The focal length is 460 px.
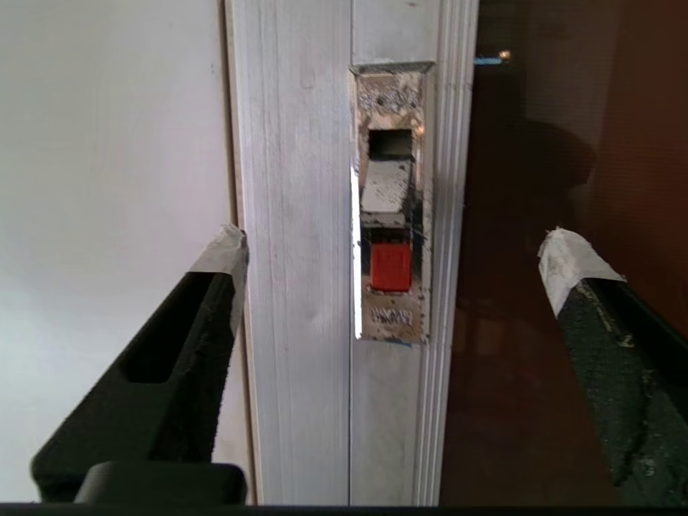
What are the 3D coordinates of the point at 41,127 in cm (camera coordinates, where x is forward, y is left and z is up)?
(43.1, 28.0, 12.1)

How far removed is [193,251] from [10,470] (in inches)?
15.68

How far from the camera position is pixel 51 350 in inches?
19.60

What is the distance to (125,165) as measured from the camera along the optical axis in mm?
419

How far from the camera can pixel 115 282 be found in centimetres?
45.5

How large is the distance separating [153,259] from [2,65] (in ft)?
0.721

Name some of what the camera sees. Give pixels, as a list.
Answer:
- red latch (391, 266)
- door (615, 178)

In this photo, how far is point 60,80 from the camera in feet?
1.351

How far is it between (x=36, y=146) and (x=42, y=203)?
54mm

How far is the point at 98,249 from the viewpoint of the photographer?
1.477 ft

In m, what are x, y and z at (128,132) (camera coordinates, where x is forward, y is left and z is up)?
(0.409, 0.190, 0.110)

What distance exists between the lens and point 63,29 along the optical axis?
0.398m

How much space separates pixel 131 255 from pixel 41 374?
0.647ft

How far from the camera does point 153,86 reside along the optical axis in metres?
0.391

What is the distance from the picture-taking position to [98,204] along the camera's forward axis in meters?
0.437
